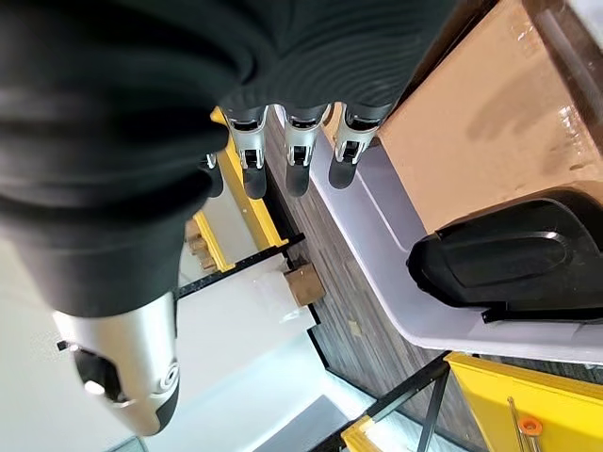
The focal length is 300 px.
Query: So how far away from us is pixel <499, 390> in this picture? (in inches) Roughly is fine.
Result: It's 24 in away.
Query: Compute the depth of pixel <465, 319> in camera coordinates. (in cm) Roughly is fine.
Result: I'd say 40 cm.
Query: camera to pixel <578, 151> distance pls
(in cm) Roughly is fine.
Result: It's roughly 25 cm from the lens.
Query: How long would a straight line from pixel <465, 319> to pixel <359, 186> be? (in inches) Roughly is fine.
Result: They're about 10 in apart.
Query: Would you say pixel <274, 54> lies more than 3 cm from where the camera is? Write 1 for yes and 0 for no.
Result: 1
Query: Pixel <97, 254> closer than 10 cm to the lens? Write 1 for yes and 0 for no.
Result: 1
